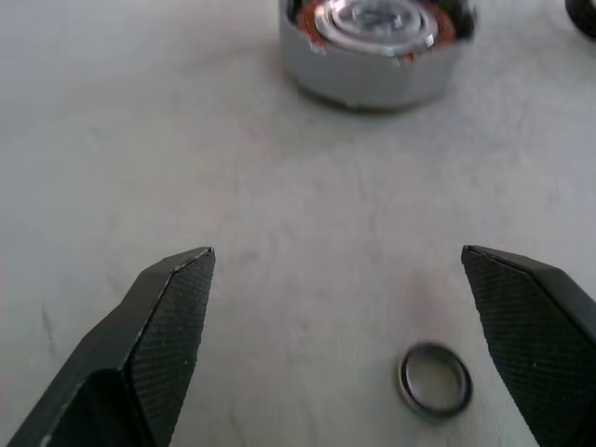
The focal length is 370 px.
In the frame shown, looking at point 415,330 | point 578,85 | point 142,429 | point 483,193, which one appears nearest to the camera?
point 142,429

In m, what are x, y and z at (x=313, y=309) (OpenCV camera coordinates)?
(0.004, 0.026, 0.112)

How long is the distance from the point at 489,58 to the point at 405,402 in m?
0.189

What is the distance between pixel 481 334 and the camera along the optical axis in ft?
0.353

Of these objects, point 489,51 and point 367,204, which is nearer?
point 367,204

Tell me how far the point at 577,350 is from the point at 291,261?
0.078 m

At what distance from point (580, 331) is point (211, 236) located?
0.334 feet

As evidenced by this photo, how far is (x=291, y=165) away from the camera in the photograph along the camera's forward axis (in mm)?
147

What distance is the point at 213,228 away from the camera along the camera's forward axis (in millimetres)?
127

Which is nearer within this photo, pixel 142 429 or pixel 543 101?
pixel 142 429

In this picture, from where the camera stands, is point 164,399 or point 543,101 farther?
point 543,101

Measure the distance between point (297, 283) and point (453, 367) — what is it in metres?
0.051

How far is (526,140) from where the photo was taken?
16.0 cm

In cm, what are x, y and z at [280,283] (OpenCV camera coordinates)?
(-0.6, 1.9, 11.6)

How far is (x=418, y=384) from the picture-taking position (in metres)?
0.099

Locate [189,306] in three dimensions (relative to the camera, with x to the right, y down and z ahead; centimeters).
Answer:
(-2.5, 1.8, 8.2)

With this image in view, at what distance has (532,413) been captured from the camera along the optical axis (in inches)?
2.84

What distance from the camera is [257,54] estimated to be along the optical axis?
19.3 cm

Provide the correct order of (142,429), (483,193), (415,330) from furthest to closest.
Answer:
1. (483,193)
2. (415,330)
3. (142,429)

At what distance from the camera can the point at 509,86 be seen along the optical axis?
0.184 metres

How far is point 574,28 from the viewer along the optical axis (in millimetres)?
215

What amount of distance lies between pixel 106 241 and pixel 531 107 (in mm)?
194

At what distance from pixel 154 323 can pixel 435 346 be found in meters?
0.078
